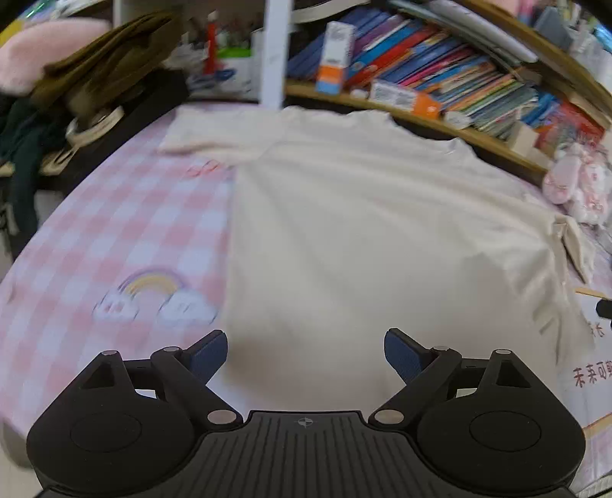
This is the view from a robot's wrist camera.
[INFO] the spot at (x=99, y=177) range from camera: 292 millimeters
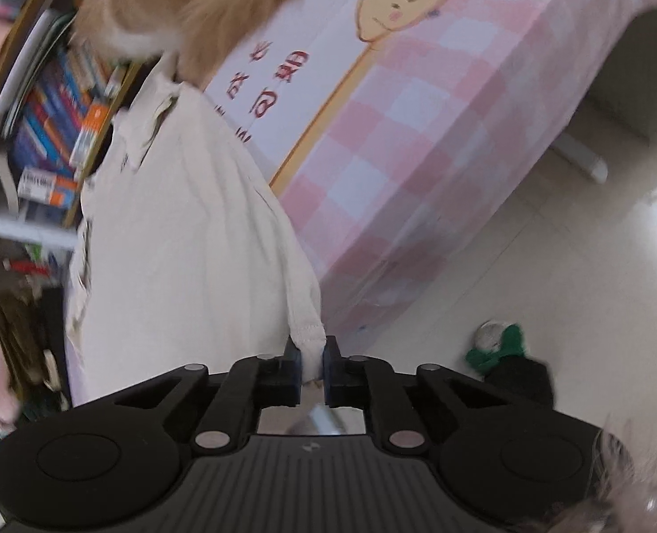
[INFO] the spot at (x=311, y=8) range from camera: 212 millimeters
